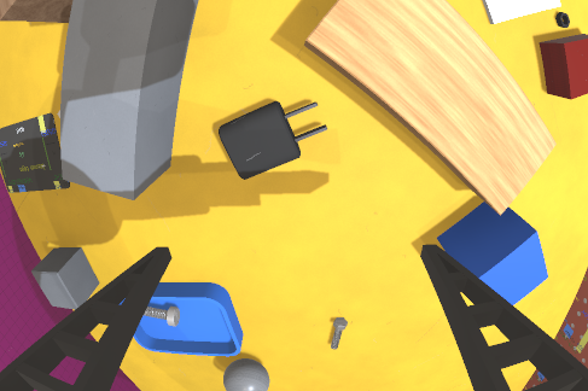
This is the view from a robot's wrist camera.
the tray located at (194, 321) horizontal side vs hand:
left
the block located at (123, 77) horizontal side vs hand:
left
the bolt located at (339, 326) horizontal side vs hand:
right
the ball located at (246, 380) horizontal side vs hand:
left
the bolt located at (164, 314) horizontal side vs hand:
left
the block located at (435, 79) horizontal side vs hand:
right
